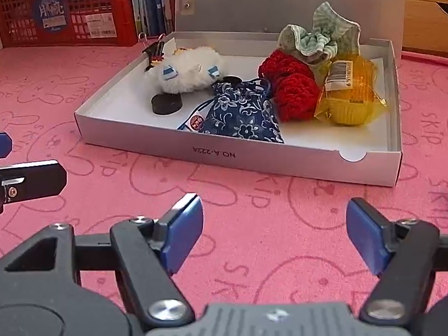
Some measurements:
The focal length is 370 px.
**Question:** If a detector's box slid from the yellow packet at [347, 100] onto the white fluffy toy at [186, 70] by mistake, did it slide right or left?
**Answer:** left

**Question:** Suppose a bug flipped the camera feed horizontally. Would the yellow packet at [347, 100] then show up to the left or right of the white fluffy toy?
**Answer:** left

